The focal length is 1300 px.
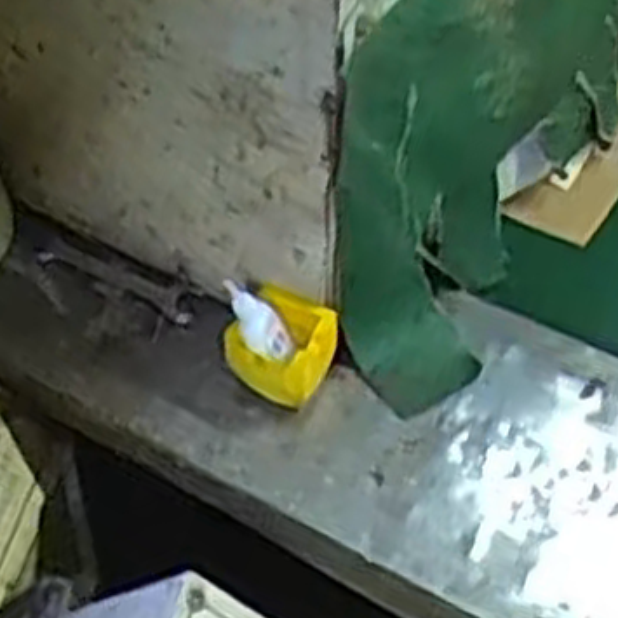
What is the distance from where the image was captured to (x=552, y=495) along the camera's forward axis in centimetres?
88.1

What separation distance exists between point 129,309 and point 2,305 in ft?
0.311

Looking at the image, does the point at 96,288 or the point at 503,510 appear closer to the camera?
the point at 503,510

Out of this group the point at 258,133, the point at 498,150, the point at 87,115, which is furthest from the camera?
the point at 498,150

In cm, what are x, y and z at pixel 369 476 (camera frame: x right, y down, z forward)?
(4.0, 11.2, 88.6)

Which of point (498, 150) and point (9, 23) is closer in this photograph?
point (9, 23)

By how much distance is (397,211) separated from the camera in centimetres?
88.6

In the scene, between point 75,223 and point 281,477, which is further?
point 75,223

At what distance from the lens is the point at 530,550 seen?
0.852 metres

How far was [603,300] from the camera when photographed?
1.070m

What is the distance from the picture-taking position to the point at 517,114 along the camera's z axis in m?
0.977

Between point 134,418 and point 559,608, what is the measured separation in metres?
0.304

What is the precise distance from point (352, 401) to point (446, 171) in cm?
18.8

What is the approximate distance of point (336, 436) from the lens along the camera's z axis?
2.977 ft

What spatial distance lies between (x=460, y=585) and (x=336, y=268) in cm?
21.9

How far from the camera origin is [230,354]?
90.0 cm

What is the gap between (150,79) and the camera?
82.3 centimetres

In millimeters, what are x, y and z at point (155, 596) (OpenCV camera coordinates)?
(-86, 160, 730)

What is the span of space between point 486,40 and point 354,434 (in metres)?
0.286

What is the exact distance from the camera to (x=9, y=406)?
0.972 meters

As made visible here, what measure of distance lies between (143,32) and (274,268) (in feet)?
0.634

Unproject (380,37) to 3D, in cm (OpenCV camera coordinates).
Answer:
(4.3, -16.1, 76.5)

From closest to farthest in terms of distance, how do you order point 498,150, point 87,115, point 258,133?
point 258,133
point 87,115
point 498,150
